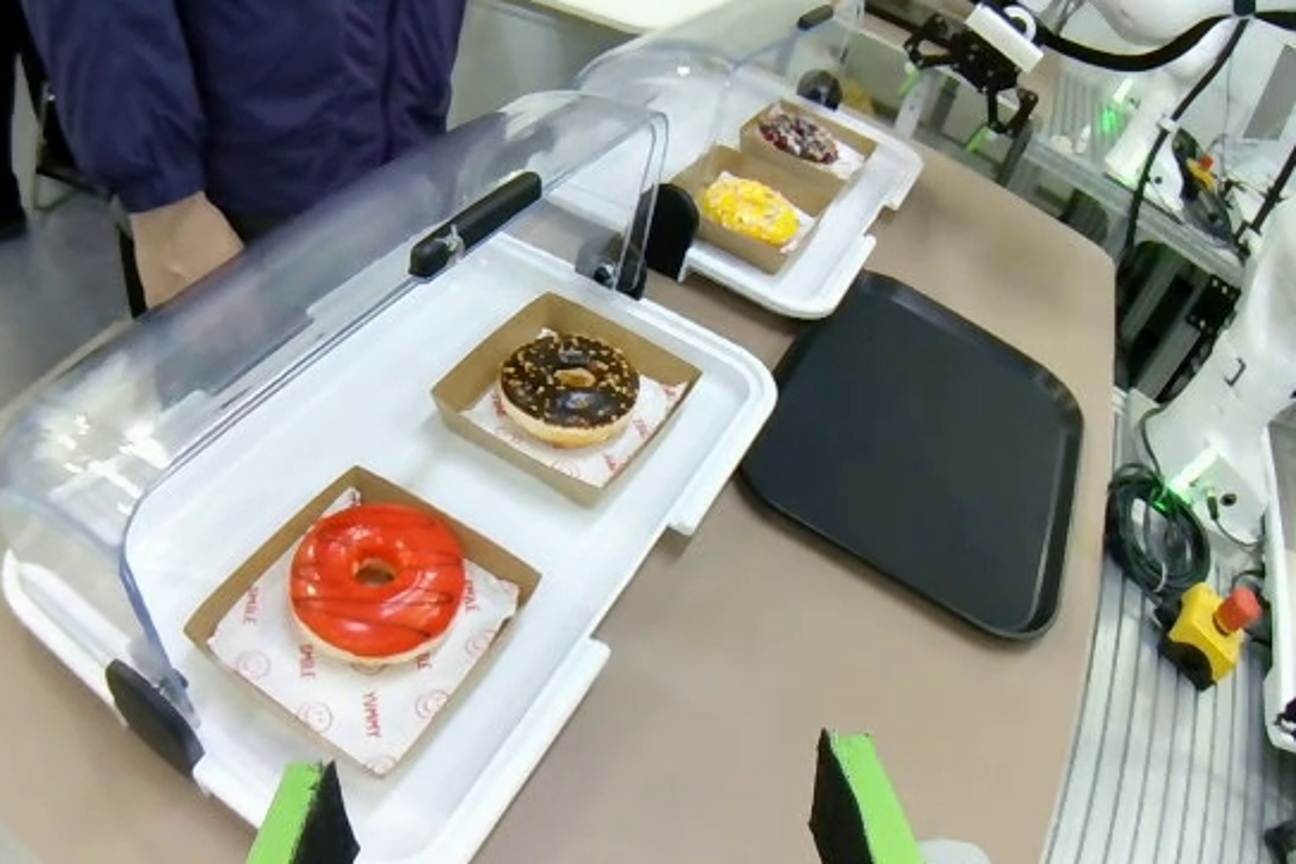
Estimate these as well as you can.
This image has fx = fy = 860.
From the middle of the image, which direction, left or right, should a sideways sweep go so that it meets the red donut at pixel [375, 581] on its way to the border?
=> left
If the lid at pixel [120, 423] were pushed sideways until it fit snugly against the crumb-topped chocolate donut at pixel [566, 387], which way would it travel in the photo, right or left?
=> right
With a gradient filter shading the lower part of the frame, which of the red donut at pixel [375, 581] or the lid receives heavier shading?
=> the red donut
In an upside-down mirrored copy of this picture, flipped only top to bottom, which half holds the black tray at pixel [917, 442]: left or right?
=> right
Reading the objects left to right like words in a sentence, does the lid come before or after the crumb-topped chocolate donut at pixel [566, 387]?
=> before
To shove the white tray at pixel [423, 817] toward the middle of the image, which side of it do you press on, left or right?
=> left
